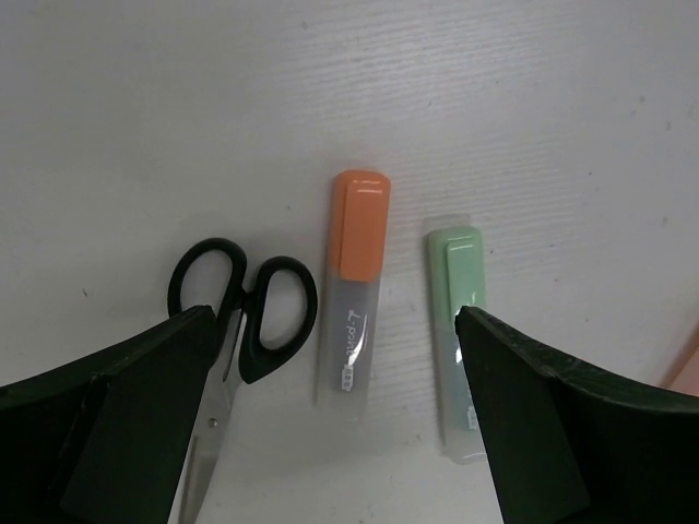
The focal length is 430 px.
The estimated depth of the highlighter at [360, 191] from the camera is 17.6 centimeters.
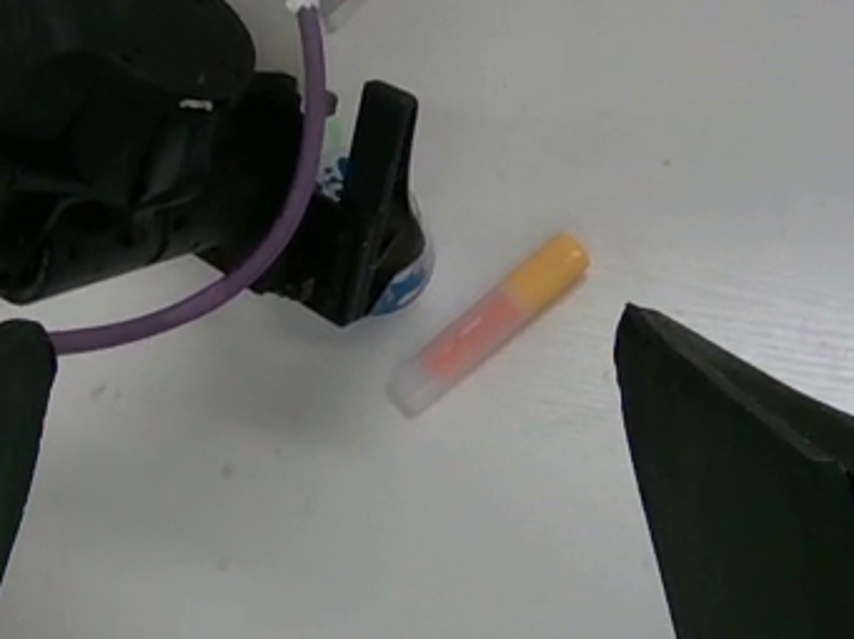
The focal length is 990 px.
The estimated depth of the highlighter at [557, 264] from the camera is 49.6 centimeters.
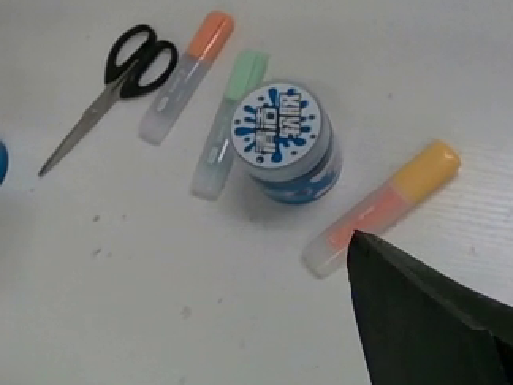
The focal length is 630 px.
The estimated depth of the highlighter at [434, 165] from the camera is 40.4 centimeters.
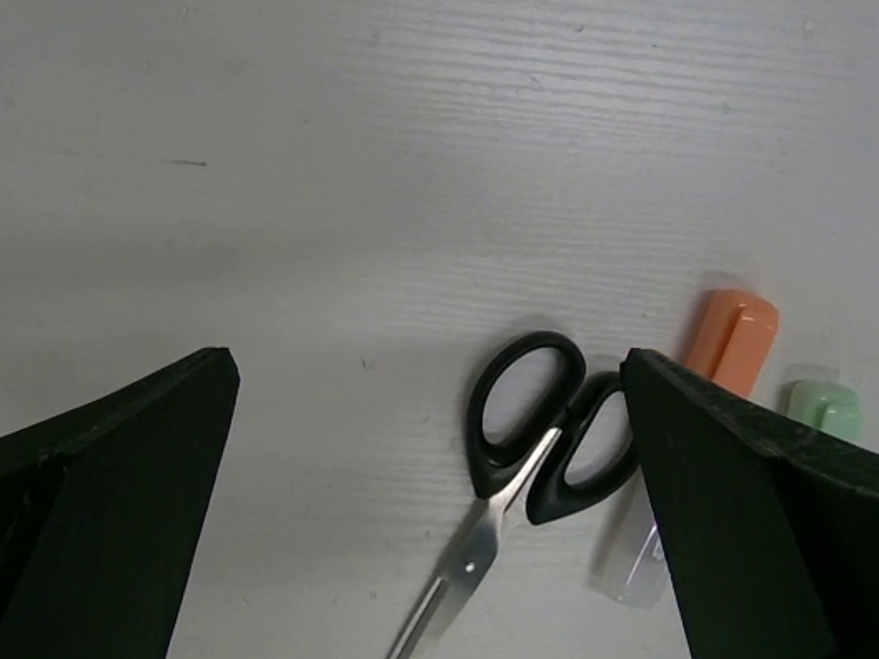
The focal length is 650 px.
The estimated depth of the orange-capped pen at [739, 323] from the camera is 21.5 centimeters.
